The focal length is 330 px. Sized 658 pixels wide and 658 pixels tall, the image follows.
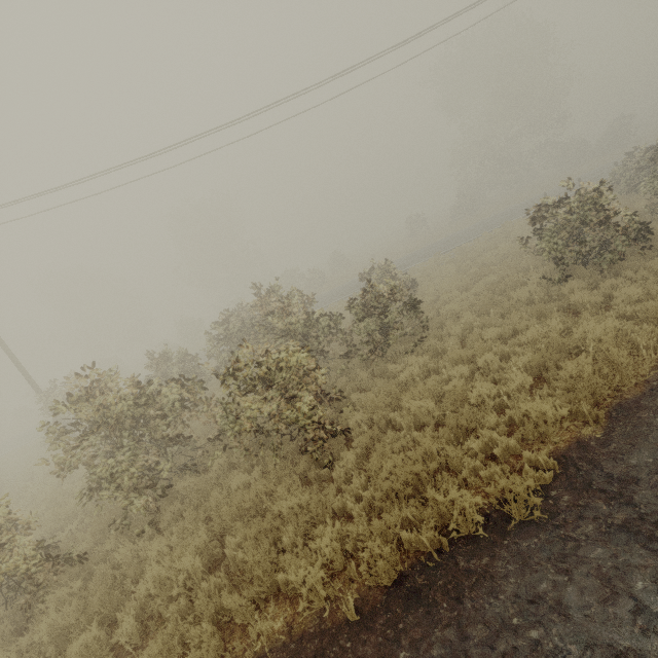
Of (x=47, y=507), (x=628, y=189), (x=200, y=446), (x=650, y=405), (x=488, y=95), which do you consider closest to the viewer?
(x=650, y=405)

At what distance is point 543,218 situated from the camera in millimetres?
9211

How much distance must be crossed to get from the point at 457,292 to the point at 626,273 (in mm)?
5193

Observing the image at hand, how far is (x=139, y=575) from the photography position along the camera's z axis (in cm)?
607

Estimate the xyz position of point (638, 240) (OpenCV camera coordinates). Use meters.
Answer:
(8.74, -2.51, 9.28)

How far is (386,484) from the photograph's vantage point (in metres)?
5.09

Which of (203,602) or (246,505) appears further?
(246,505)

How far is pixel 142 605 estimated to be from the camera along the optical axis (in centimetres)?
541

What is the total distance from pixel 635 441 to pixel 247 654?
5923 millimetres

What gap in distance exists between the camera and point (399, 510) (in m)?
5.00

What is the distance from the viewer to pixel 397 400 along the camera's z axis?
777 centimetres

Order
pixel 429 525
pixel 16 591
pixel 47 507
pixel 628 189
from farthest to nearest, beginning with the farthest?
1. pixel 628 189
2. pixel 47 507
3. pixel 16 591
4. pixel 429 525

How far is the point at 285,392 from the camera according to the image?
22.6 ft

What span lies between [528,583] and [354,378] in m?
6.67

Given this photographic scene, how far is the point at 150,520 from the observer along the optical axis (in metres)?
7.36

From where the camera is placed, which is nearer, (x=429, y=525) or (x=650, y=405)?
(x=429, y=525)

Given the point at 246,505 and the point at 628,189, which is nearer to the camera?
the point at 246,505

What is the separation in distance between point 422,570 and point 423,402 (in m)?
3.07

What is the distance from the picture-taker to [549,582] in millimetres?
3602

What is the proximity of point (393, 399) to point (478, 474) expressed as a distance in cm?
251

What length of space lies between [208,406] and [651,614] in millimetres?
8854
